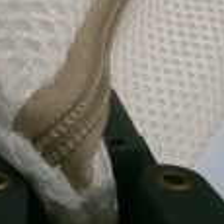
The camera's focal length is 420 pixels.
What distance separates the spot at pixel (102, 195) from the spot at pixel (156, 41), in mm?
approx 74 mm
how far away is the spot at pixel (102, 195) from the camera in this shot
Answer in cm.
That's 7.8 cm.
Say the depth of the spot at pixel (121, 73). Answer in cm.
The spot at pixel (121, 73) sits about 12.6 cm away.
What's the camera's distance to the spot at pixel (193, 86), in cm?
It's 14.1 cm away.
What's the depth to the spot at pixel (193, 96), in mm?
Depth: 139 mm.
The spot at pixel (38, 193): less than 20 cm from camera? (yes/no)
Yes.
